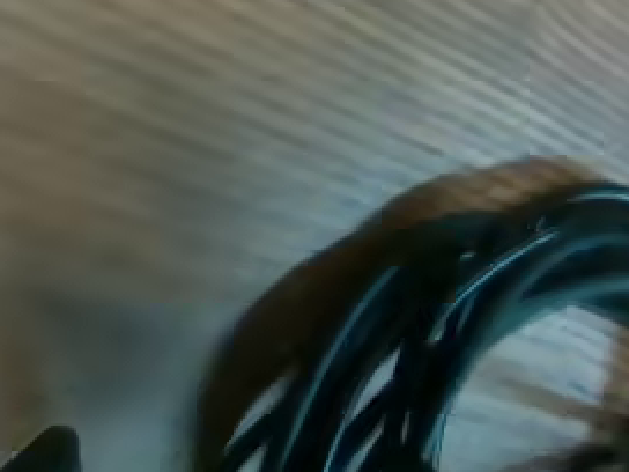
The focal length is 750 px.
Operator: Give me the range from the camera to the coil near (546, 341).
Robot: 14.7 centimeters
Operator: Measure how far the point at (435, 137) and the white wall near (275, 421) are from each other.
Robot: not found
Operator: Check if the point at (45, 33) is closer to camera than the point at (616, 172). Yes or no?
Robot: yes
